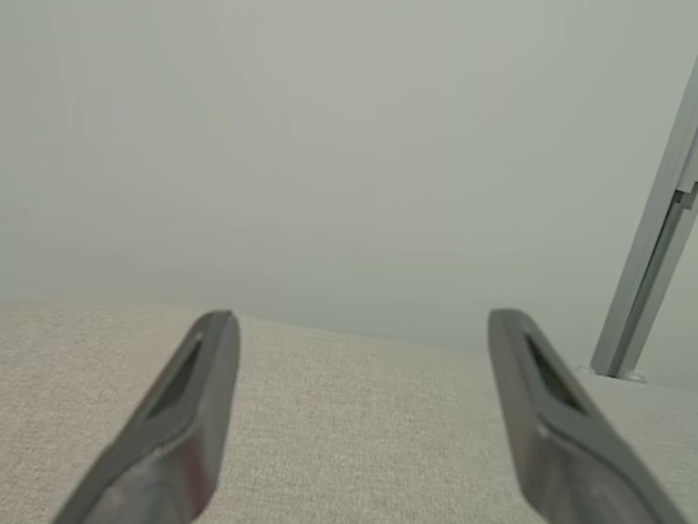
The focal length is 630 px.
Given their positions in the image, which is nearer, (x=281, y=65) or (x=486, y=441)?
(x=486, y=441)

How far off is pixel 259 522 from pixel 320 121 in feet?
1.665

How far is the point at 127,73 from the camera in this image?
703 mm

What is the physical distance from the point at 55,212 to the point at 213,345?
0.747m

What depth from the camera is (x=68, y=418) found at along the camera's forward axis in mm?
348

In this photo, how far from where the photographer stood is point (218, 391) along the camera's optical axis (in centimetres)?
8.7

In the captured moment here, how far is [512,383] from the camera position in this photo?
87 mm

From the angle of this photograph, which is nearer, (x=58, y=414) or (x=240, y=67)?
(x=58, y=414)

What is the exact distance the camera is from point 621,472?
68 millimetres

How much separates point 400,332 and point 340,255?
0.125 metres

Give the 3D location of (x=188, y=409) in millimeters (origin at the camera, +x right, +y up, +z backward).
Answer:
(-20, -19, -79)

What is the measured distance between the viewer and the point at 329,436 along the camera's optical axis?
360mm

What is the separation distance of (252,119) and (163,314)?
0.293m

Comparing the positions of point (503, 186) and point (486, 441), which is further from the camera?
point (503, 186)

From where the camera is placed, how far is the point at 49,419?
345mm

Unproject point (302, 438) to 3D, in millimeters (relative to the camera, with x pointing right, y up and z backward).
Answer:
(-26, -101, -354)

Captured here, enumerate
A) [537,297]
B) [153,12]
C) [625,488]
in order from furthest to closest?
[537,297], [153,12], [625,488]

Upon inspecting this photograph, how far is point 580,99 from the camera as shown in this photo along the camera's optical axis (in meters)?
0.697

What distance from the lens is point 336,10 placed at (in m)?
0.675

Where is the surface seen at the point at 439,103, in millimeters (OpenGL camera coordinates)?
(102, 177, -701)

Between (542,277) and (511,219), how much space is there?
0.282ft

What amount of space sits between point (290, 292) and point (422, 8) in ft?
1.178

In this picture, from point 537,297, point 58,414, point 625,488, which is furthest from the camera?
point 537,297
